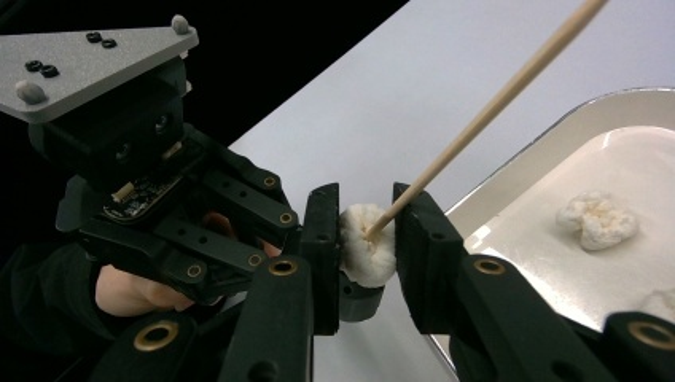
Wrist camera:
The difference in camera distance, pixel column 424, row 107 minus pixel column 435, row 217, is 20.0 cm.
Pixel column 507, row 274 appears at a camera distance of 6.6 cm.
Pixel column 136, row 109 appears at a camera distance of 12.0 cm.
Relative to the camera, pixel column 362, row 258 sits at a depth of 8.5 cm.
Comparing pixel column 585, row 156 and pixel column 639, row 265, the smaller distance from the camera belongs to pixel column 639, row 265.
